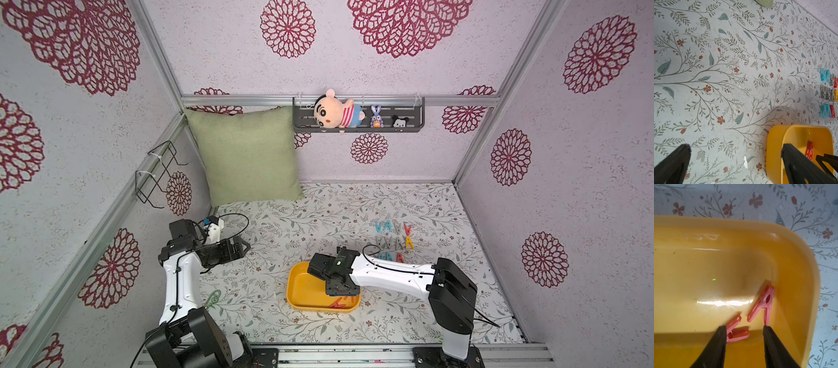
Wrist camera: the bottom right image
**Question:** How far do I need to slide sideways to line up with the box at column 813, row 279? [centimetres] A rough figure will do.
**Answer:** Should be 5 cm to the right.

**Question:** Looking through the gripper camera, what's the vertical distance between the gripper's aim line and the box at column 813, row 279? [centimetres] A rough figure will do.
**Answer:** Offset is 5 cm up.

